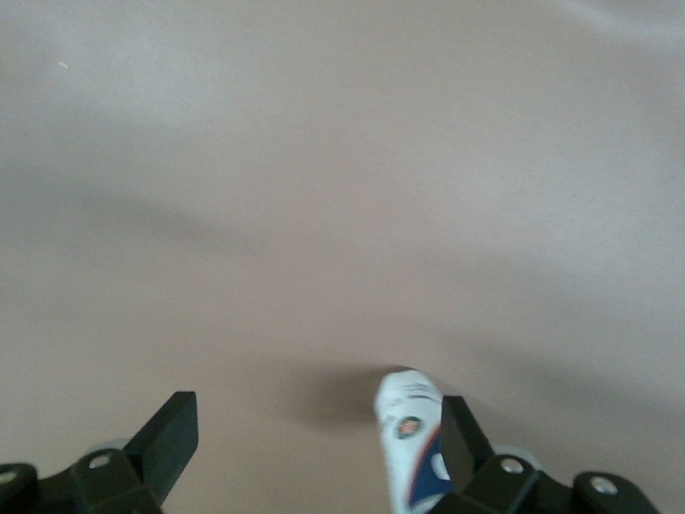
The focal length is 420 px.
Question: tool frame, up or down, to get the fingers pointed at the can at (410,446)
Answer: You'd move down.

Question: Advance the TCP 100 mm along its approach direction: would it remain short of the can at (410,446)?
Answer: yes

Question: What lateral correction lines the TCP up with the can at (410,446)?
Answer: Best guess: 6.8 cm to the right.

